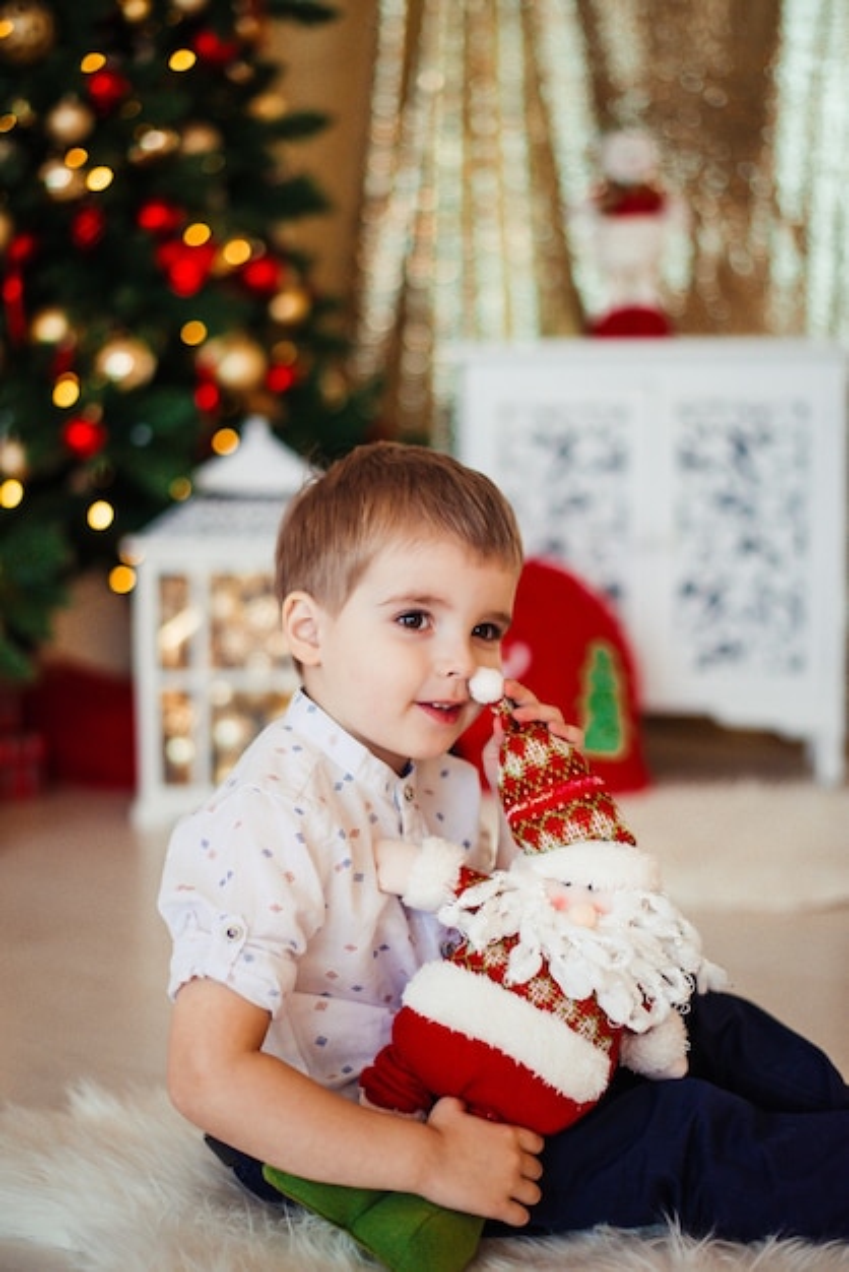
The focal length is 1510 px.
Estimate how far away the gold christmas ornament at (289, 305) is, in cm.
248.8
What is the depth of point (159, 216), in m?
2.197
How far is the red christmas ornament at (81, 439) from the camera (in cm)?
213.3
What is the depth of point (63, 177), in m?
2.057
